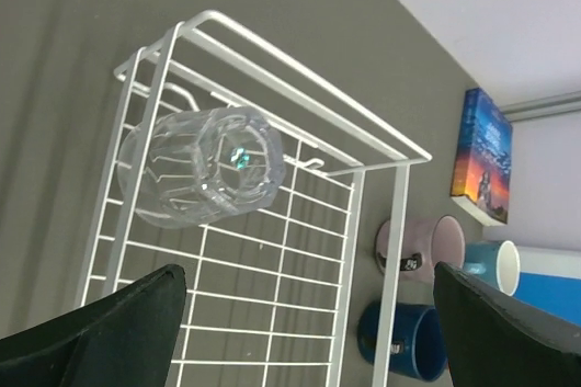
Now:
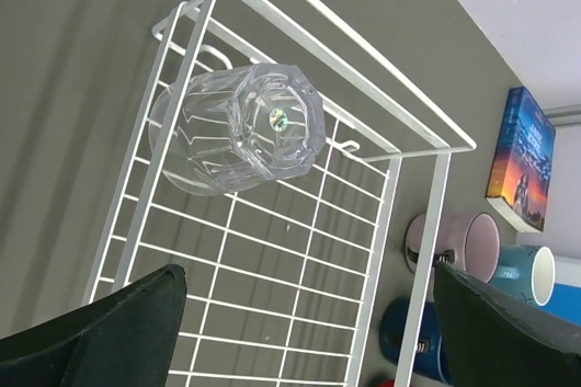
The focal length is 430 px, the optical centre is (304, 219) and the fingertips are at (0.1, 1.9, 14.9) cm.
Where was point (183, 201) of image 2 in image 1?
[156, 235]
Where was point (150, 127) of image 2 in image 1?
[120, 168]
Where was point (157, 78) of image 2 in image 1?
[123, 119]
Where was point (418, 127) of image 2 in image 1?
[376, 144]
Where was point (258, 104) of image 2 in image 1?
[220, 142]
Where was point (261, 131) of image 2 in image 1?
[226, 163]
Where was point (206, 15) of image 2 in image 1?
[166, 59]
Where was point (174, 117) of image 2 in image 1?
[142, 164]
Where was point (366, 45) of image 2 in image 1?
[317, 82]
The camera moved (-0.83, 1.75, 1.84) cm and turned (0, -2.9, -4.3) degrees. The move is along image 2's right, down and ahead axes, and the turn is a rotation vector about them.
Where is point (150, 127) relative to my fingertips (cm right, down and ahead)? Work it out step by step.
In image 1: (120, 168)
Lens distortion: small
With the camera's turn undone = (120, 168) rotated by (0, 2.9, 4.3) degrees = (149, 156)
Shift in y = 156 - 127 = 29 px
Pixels from centre = 156 - 219 = -63 px
Depth = (focal length × move down - pixels from centre × move ahead) / shift = (430 × 1.75 - (-63) × 1.84) / 29 = (752.5 - (-115.92)) / 29 = 868.42 / 29 = 29.9 cm
Right of the camera = (x - centre x) × depth / focal length = (150 - 304) × 29.9 / 430 = -10.7 cm
Down from the camera = (y - centre y) × depth / focal length = (127 - 219) × 29.9 / 430 = -6.4 cm
Offset = (right, down, depth) - fingertips = (-10.7, -6.4, 29.9) - (0.1, 1.9, 14.9) = (-10.8, -8.3, 15.0) cm
Would the fingertips close on that exact spot? no
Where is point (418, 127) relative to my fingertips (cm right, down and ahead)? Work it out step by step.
In image 1: (376, 144)
Lens distortion: small
With the camera's turn undone = (376, 144) rotated by (0, 2.9, 4.3) degrees = (404, 150)
Shift in y = 150 - 127 = 23 px
Pixels from centre = 150 - 219 = -69 px
Depth = (focal length × move down - pixels from centre × move ahead) / shift = (430 × 1.75 - (-69) × 1.84) / 23 = (752.5 - (-126.96)) / 23 = 879.46 / 23 = 38.2 cm
Right of the camera = (x - centre x) × depth / focal length = (418 - 304) × 38.2 / 430 = 10.1 cm
Down from the camera = (y - centre y) × depth / focal length = (127 - 219) × 38.2 / 430 = -8.2 cm
Offset = (right, down, depth) - fingertips = (10.1, -8.2, 38.2) - (0.1, 1.9, 14.9) = (10.0, -10.1, 23.3) cm
Would the fingertips close on that exact spot? no
